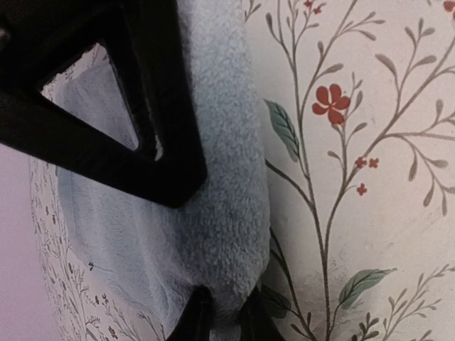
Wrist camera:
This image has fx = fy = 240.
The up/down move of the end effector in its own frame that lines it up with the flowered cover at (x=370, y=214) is 39 mm up.
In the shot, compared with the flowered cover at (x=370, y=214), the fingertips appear lower.
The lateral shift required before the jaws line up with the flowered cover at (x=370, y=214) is 52 mm to the right.
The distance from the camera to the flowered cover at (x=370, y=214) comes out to 76 mm.
